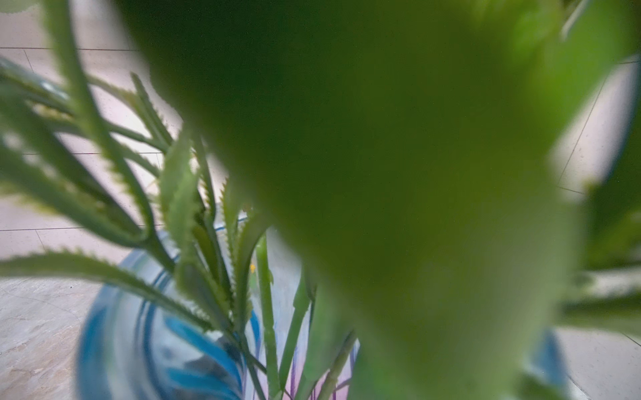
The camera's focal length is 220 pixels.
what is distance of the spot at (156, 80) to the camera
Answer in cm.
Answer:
approximately 8.4 cm
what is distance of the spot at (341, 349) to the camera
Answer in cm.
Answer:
approximately 9.3 cm
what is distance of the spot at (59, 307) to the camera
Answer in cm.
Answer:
approximately 35.0 cm
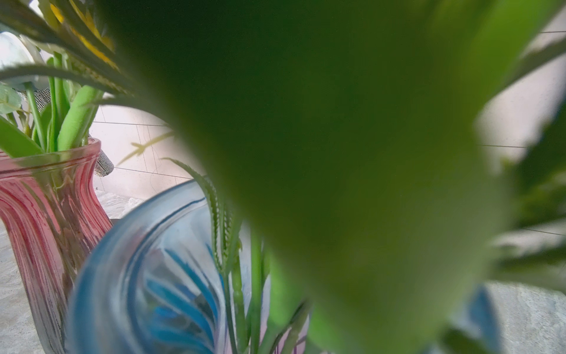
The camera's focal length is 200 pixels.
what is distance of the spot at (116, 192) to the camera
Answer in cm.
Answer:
approximately 57.7 cm
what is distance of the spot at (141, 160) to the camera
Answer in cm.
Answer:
approximately 53.9 cm
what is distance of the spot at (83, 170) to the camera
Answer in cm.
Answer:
approximately 20.9 cm
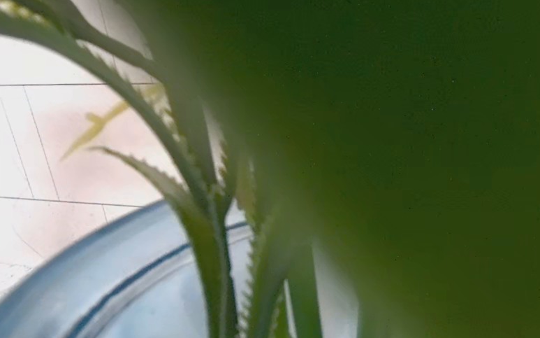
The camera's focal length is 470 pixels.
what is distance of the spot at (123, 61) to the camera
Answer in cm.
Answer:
approximately 11.8 cm
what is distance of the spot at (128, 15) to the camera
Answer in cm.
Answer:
approximately 11.2 cm
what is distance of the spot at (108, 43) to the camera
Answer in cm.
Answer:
approximately 12.1 cm
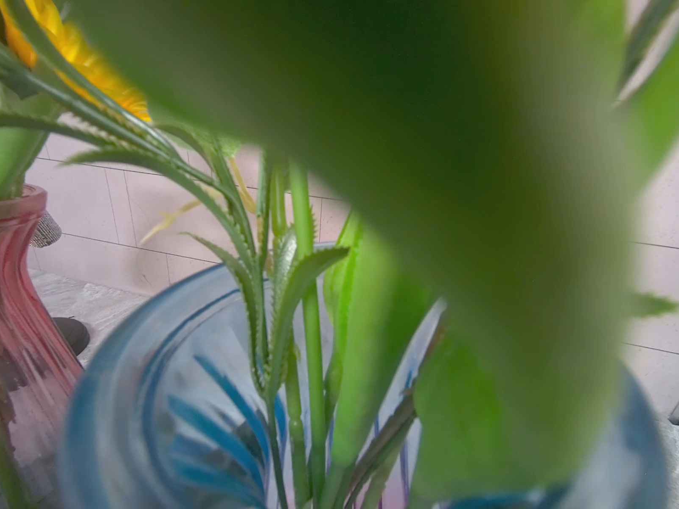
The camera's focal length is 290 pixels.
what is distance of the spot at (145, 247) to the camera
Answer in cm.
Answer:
approximately 47.1 cm
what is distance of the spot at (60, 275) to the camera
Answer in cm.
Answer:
approximately 51.3 cm
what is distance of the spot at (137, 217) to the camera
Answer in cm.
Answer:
approximately 46.1 cm
